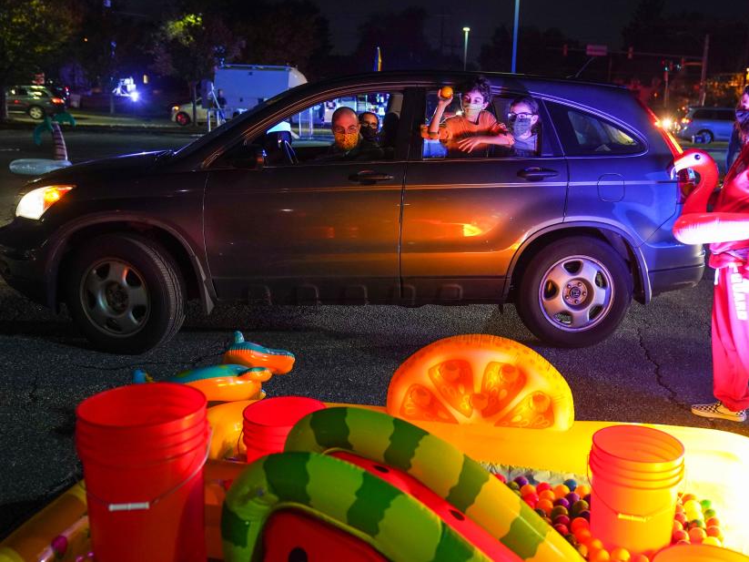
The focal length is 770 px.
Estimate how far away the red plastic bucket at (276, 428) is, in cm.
293.8
